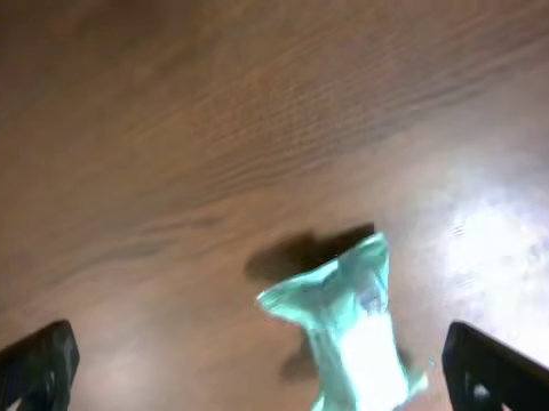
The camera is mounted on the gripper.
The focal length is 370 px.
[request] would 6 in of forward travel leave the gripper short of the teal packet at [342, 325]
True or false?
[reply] false
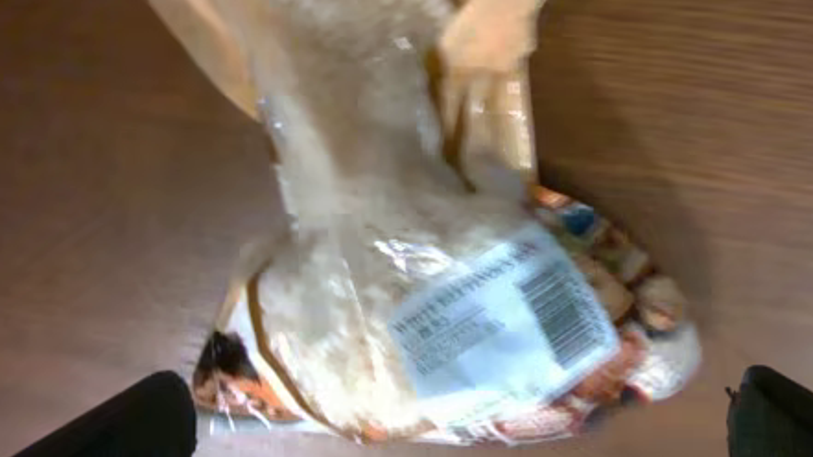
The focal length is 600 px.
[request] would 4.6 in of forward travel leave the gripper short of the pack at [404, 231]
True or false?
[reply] false
